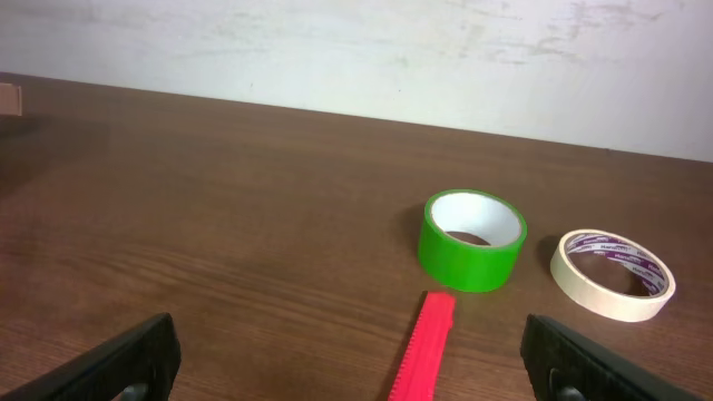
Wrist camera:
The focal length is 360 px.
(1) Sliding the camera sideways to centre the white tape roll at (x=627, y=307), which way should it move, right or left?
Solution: right
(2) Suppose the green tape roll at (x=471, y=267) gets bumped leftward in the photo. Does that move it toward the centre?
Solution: yes
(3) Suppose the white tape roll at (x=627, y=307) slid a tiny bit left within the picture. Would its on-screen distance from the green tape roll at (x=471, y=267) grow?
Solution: no
